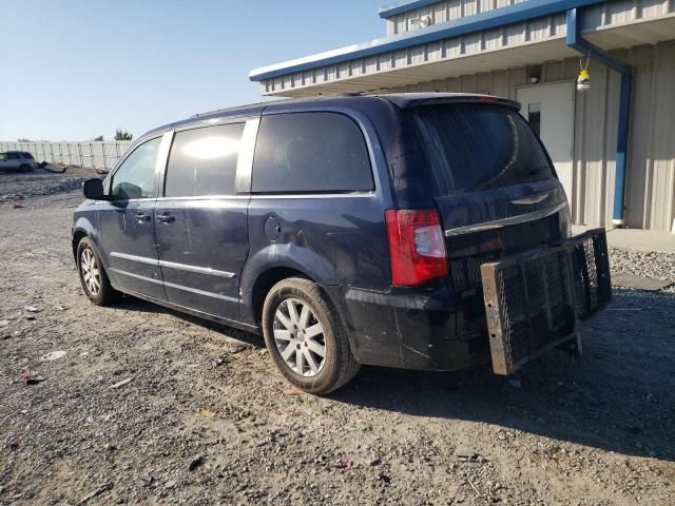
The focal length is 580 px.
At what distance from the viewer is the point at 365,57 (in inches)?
432

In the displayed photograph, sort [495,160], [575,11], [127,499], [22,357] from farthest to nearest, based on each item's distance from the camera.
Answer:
[575,11]
[22,357]
[495,160]
[127,499]

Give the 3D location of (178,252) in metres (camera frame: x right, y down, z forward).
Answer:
(-1.30, 0.00, 4.75)

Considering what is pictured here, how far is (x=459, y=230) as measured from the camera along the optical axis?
3.22 metres

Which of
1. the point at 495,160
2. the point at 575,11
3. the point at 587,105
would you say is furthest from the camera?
the point at 587,105

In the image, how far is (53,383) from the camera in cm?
431

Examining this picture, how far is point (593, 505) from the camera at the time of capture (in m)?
2.65

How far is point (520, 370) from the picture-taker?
4.17m

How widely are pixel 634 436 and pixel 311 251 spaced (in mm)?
2136

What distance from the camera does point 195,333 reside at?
5.32m

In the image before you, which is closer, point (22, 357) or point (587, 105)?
point (22, 357)

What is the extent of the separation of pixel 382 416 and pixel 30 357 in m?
3.14

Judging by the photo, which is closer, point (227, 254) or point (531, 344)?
point (531, 344)

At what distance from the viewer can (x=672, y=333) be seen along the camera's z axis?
473 centimetres

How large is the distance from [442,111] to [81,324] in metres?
4.22

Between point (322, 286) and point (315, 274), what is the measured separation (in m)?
0.08

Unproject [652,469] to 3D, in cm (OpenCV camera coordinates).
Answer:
(159, 109, 291)

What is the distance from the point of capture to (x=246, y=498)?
282cm

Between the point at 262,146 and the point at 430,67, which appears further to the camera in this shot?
the point at 430,67

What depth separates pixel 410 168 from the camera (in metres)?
3.23

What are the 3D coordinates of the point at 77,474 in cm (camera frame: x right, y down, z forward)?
(-139, 119, 309)

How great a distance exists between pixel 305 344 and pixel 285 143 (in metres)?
1.37

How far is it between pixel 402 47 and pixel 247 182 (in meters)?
6.95
